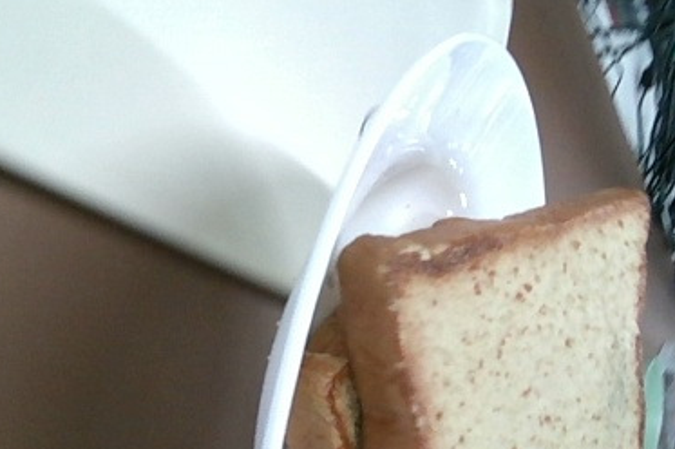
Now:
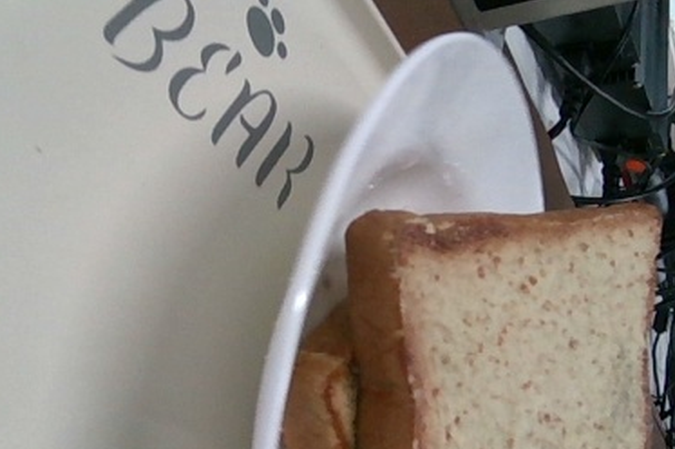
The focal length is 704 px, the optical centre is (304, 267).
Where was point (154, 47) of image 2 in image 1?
out of view
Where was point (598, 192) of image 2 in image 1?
out of view
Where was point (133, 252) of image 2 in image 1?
out of view
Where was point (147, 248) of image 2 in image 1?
out of view
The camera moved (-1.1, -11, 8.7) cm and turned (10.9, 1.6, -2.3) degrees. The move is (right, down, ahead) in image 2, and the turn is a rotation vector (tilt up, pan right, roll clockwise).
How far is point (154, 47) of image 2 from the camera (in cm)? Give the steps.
Same point in image 1: out of view, so can't triangulate
Estimated depth ≈ 17.4 cm
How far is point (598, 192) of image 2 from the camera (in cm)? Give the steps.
Same point in image 1: out of view, so can't triangulate
Estimated depth ≈ 55.9 cm
